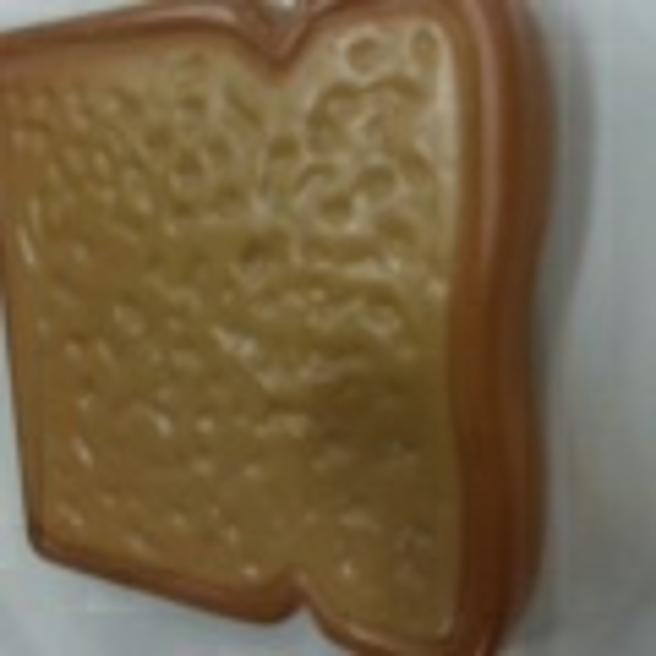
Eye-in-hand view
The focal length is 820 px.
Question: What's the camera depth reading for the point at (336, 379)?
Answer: 4.1 in

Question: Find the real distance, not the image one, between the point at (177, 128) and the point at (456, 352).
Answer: 1.9 in

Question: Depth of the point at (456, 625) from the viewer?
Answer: 4.0 in

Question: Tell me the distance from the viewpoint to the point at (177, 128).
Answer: 4.3 in

